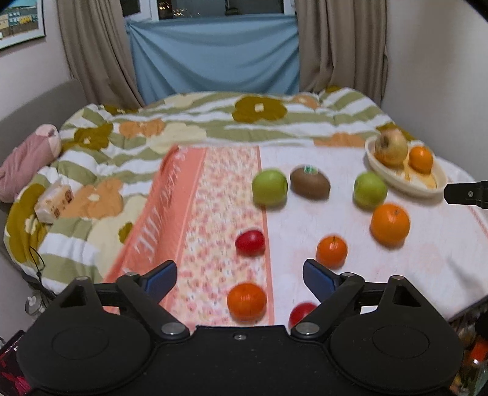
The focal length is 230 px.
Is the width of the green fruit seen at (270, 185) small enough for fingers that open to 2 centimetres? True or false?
False.
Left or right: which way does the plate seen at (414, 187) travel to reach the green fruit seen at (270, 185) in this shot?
left
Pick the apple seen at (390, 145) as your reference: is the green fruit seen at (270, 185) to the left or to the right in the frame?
left
